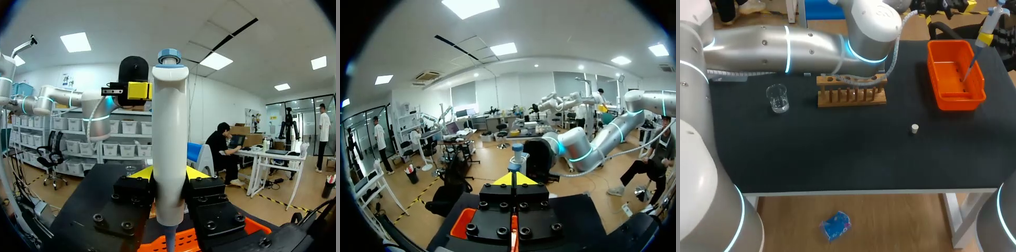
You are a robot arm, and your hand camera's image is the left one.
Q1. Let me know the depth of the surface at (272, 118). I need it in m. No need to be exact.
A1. 4.09 m

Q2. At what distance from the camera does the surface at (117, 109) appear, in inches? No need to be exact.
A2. 85 in

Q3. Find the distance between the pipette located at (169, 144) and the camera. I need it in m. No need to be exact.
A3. 0.08 m

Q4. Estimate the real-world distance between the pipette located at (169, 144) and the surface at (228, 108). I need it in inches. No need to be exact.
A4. 158 in

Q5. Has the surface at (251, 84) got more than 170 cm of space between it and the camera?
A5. yep

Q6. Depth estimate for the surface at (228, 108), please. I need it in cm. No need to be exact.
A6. 353 cm

